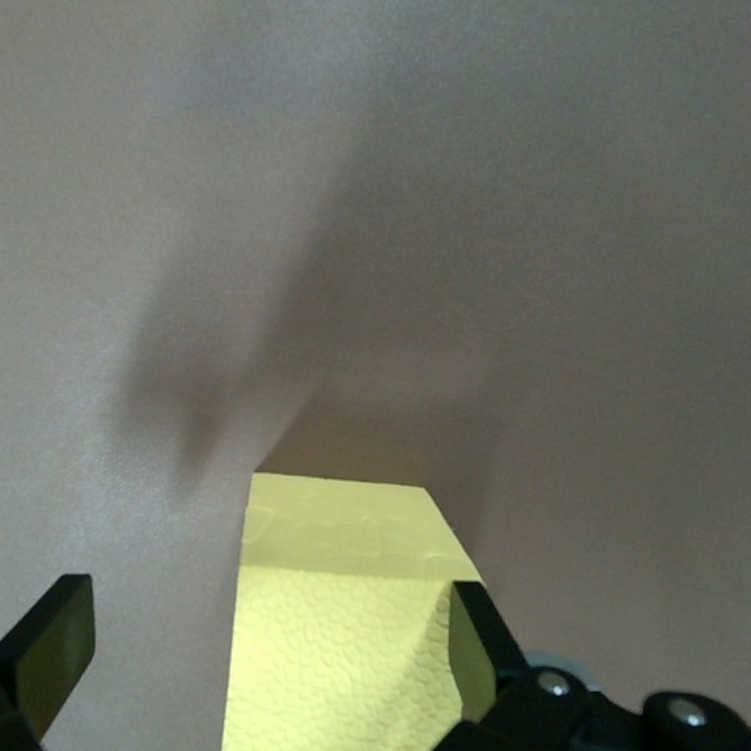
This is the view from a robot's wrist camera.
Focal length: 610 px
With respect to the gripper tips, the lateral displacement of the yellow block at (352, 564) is 21 millimeters right.
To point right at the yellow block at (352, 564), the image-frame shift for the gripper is up.
